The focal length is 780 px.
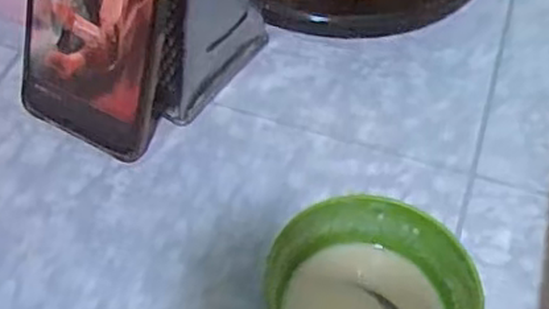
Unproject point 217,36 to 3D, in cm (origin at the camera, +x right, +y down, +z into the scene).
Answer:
(-3.2, -6.5, 42.6)

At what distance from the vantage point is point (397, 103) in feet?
1.493

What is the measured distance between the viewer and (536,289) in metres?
0.391

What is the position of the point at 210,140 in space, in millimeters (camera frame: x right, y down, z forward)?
(-36, -8, 436)

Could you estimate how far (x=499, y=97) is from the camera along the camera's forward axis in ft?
1.527

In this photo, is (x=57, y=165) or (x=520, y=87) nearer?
(x=57, y=165)

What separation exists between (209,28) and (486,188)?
174mm

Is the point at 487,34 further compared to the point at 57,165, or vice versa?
the point at 487,34

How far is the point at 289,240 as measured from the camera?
0.355m

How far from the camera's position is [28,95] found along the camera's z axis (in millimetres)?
432

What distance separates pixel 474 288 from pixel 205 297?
12.6cm

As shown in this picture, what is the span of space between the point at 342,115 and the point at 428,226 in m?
0.109

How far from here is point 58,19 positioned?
395 millimetres

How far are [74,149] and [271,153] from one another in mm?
108

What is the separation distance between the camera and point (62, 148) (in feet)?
1.394

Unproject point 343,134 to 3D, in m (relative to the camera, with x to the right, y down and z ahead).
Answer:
(0.039, -0.012, 0.440)

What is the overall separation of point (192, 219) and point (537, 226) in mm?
181

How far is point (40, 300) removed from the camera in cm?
37.1

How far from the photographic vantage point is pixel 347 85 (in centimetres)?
46.2

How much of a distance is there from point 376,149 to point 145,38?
0.469 feet

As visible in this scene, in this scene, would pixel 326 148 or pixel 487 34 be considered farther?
pixel 487 34
